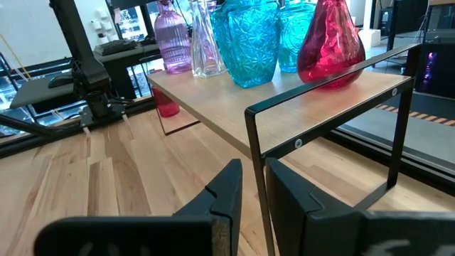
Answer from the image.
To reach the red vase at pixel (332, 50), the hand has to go right.
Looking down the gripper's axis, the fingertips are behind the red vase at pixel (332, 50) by 14 centimetres.
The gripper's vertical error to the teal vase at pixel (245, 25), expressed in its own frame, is 7 centimetres up.
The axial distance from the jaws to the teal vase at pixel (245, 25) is 18 centimetres.
